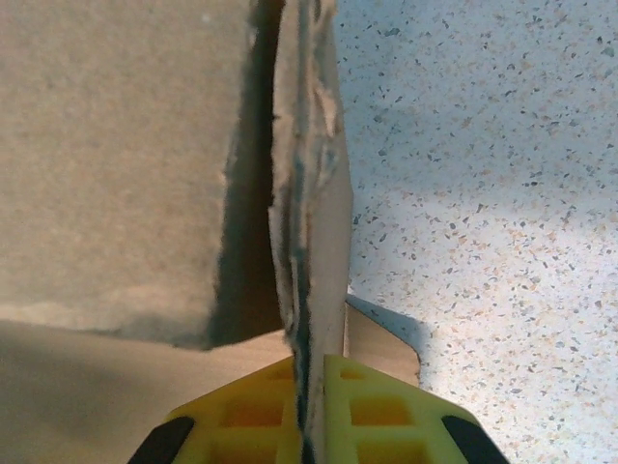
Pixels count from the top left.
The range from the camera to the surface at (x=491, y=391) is 18.8 cm.
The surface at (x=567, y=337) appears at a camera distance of 18.2 cm.
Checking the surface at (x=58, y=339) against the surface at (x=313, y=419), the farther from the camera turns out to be the surface at (x=58, y=339).
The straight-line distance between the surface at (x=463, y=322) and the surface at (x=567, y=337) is 4.9 cm.
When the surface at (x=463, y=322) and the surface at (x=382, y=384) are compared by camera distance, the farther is the surface at (x=463, y=322).
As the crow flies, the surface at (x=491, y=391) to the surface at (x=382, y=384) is 14.6 cm.
